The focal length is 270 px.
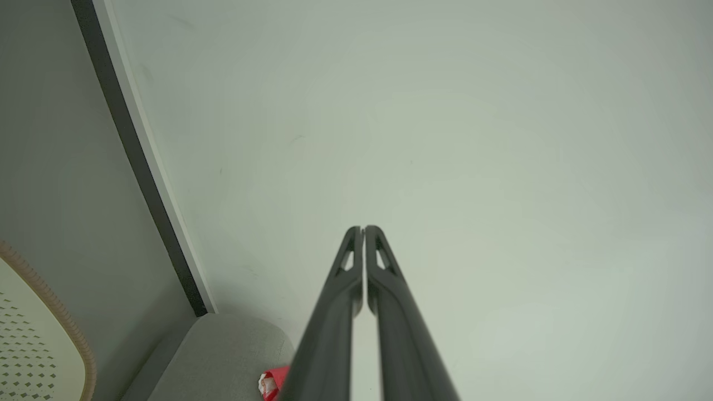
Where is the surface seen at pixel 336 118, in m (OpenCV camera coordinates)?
(-0.040, -0.185, 0.544)

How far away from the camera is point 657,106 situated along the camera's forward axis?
1.670 feet

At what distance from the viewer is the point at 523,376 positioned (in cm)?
96.1

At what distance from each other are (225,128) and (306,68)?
0.207 meters

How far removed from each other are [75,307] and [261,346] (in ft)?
1.154

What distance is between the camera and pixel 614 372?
0.903 meters

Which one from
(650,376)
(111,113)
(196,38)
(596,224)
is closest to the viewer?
(196,38)

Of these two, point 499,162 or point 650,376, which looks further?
point 650,376

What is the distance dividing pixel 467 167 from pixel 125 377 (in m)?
0.874

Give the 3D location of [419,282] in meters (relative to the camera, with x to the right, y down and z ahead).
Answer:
(0.175, 0.196, 0.756)

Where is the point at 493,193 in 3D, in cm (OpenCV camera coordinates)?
(31.2, -4.1, 62.0)

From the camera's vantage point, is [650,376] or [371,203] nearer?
[371,203]

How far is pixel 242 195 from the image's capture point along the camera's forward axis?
630 mm

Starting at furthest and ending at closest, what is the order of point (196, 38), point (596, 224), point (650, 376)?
point (650, 376)
point (596, 224)
point (196, 38)

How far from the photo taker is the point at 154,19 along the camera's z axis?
18.07 inches

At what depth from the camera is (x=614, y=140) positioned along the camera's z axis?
21.54 inches

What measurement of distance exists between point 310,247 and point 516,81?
1.878ft

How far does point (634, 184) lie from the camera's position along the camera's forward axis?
58.8 centimetres

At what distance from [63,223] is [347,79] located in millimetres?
557

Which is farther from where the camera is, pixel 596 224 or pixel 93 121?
pixel 596 224

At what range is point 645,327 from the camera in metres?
0.788

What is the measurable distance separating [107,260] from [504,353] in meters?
1.131

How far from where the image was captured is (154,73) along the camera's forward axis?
0.502m
